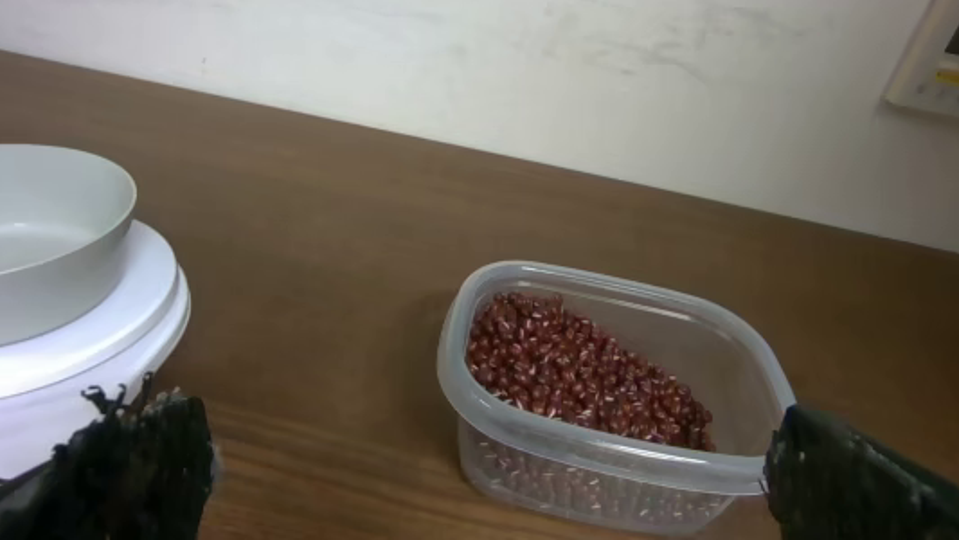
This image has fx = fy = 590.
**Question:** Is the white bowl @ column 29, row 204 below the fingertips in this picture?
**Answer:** No.

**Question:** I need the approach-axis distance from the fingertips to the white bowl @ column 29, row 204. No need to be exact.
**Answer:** Close to 8 inches.

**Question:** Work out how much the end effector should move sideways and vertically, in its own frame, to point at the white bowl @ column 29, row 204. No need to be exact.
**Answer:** The gripper should go 10 inches left and 2 inches down.

